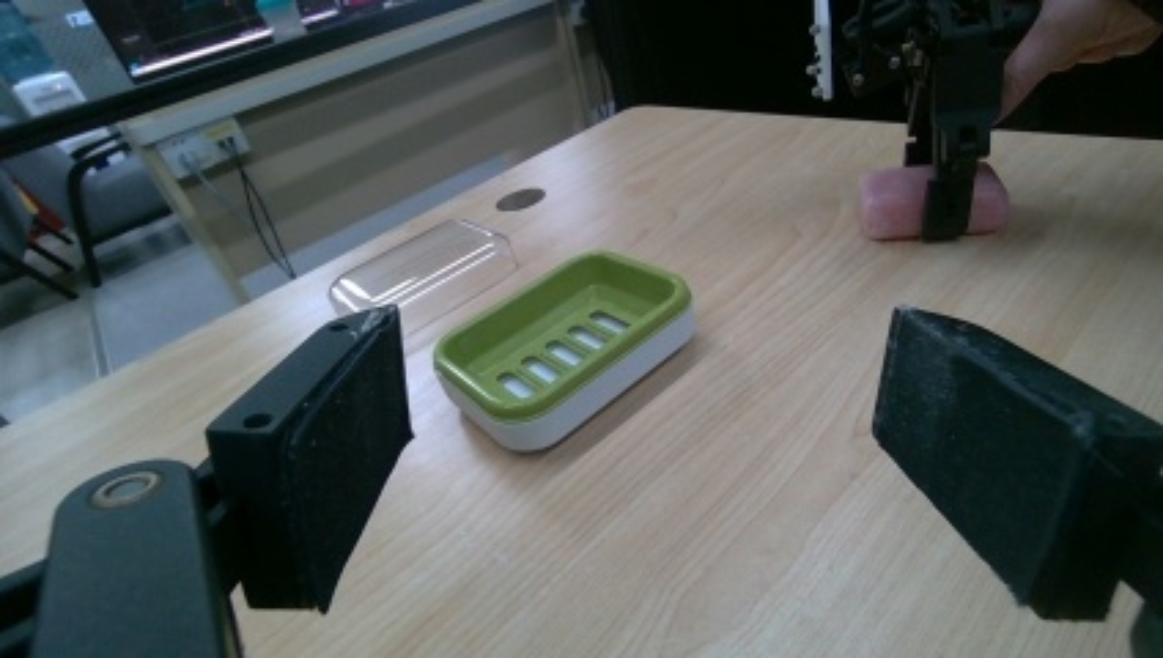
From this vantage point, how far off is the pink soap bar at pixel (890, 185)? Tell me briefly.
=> Somewhere near 368mm.
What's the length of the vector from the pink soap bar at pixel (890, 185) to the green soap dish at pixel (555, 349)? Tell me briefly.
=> roughly 232mm
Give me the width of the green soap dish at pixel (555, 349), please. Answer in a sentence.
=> It's about 135mm across.
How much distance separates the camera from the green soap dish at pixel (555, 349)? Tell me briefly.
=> Approximately 349mm.
